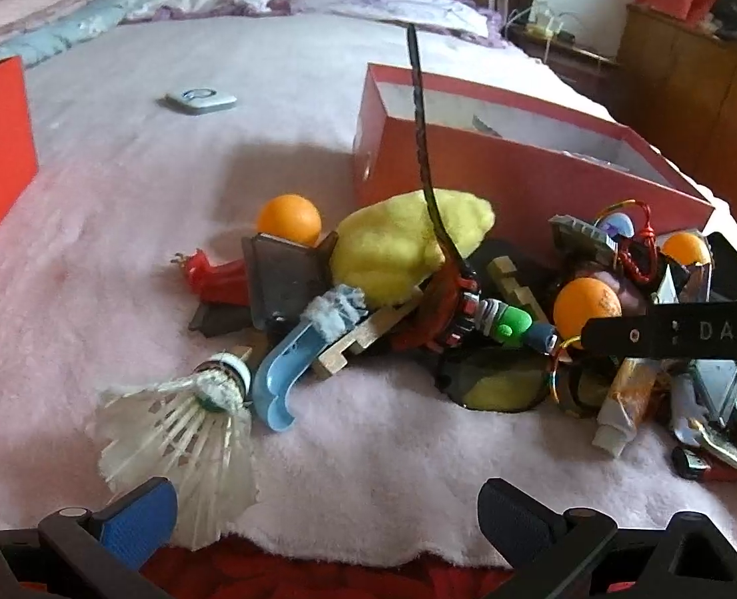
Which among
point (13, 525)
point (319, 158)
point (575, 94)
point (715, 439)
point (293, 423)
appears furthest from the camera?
point (575, 94)

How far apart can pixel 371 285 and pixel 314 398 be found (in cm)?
6.4

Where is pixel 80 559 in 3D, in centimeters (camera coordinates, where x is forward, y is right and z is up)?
(6.6, -4.9, -4.3)

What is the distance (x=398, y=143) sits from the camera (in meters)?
0.299

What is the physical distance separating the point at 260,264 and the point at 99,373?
0.099 metres

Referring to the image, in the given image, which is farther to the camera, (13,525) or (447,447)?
(447,447)

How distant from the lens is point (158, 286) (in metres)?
0.273

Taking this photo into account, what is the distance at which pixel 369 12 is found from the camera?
1.430 metres

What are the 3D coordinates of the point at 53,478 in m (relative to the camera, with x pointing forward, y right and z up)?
(0.169, -0.132, -0.072)

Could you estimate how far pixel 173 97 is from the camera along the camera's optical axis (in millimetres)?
545

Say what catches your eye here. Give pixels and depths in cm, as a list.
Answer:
- shuttlecock (185, 435): 16.1 cm

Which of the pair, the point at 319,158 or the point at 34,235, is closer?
the point at 34,235

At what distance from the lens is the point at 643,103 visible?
1.731 m

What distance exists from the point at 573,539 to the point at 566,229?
8.77 inches

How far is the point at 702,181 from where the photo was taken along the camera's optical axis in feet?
4.705

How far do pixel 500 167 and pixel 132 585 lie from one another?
11.93 inches

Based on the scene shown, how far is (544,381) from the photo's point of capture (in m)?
0.250

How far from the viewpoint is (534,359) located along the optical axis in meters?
0.249
